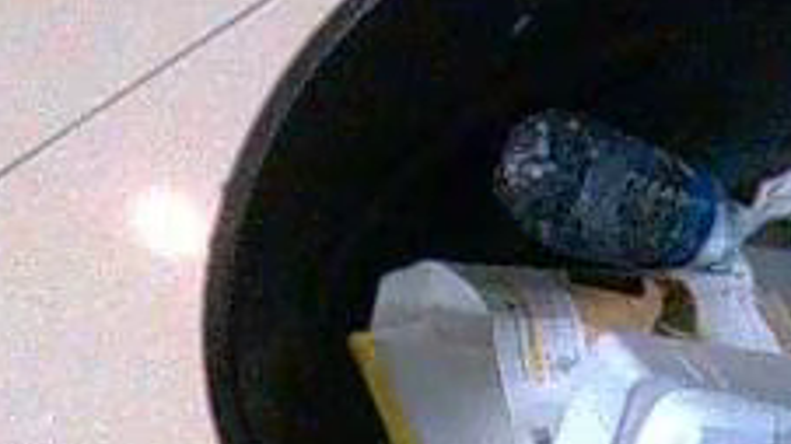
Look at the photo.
**Question:** Depth to the black bin, please. Measure in centimetres.
**Answer:** Roughly 45.8 centimeters from the viewpoint.

**Question:** Can you estimate how wide the plastic bottle actually is? Measure in centimetres.
**Answer:** I'd say 4.6 centimeters.

**Question:** Give me the depth of the plastic bottle. Measure in centimetres.
**Answer:** It's 47.8 centimeters away.

